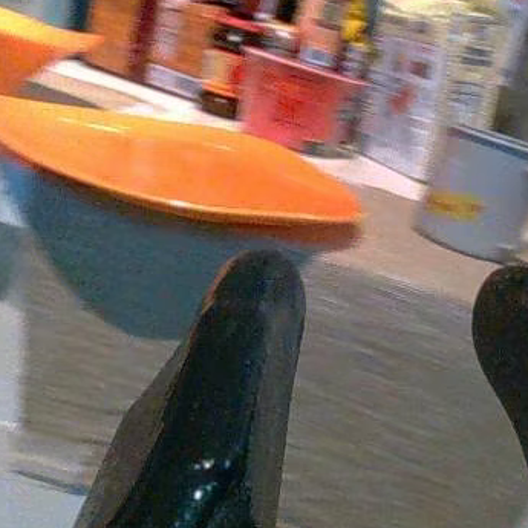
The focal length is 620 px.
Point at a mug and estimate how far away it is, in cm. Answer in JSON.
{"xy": [487, 176], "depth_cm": 39.5}
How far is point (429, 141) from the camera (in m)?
0.637
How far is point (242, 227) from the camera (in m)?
0.318
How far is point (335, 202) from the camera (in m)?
0.393
